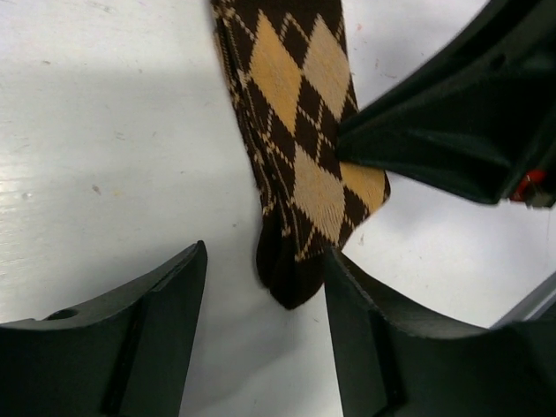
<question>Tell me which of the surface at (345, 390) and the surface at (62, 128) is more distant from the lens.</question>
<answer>The surface at (62, 128) is further away.</answer>
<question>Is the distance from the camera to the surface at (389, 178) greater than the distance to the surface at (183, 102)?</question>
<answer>Yes</answer>
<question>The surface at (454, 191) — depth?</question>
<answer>169 millimeters.</answer>
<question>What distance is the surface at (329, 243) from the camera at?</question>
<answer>176 millimeters or so.</answer>
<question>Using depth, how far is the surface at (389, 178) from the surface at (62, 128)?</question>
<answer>Roughly 192 millimeters in a straight line.</answer>
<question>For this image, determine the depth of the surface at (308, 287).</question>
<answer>Close to 173 millimeters.</answer>
